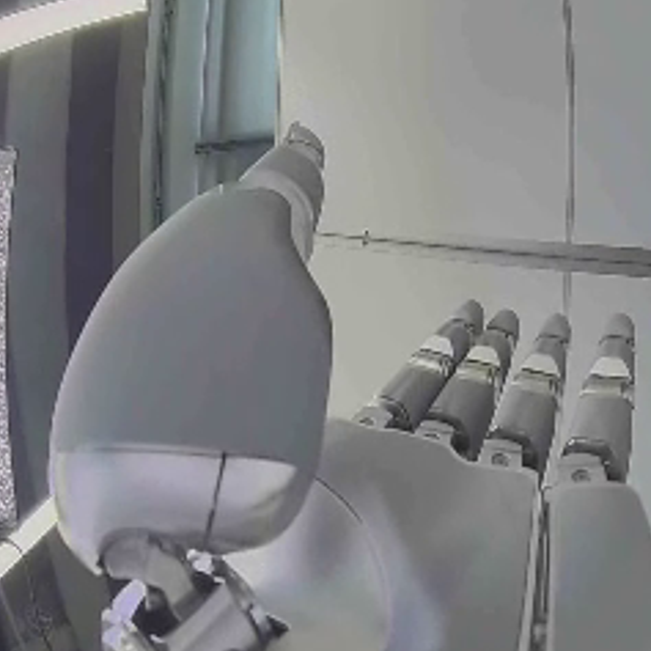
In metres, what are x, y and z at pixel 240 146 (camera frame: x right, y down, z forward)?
(-0.417, -0.671, 1.658)

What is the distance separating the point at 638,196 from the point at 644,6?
0.353 metres

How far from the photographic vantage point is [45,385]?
1829mm

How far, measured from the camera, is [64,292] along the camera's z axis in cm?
193.6

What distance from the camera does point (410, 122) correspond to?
88.5 centimetres

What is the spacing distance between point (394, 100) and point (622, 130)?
0.580 meters

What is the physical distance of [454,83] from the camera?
31.35 inches

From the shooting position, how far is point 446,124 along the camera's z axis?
2.735 ft

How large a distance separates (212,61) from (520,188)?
5.186 ft

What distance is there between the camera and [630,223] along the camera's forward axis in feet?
2.130

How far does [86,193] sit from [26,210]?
0.359m

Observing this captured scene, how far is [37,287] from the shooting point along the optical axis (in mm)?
1747

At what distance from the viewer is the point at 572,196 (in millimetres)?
712

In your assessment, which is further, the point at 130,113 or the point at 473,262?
the point at 130,113

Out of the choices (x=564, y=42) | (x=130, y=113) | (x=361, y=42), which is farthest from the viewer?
(x=130, y=113)

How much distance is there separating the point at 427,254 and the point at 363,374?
1.108 feet

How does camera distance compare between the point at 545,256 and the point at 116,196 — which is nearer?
the point at 545,256

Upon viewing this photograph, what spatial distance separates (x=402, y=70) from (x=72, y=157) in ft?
6.178

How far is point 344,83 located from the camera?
0.960 metres

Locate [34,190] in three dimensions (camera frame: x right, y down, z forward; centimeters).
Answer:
(-160.7, -49.7, 162.2)

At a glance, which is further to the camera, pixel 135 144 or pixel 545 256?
pixel 135 144

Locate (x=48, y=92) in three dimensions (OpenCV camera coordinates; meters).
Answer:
(-1.560, -0.932, 1.539)

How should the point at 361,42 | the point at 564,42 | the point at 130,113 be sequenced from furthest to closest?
the point at 130,113
the point at 361,42
the point at 564,42
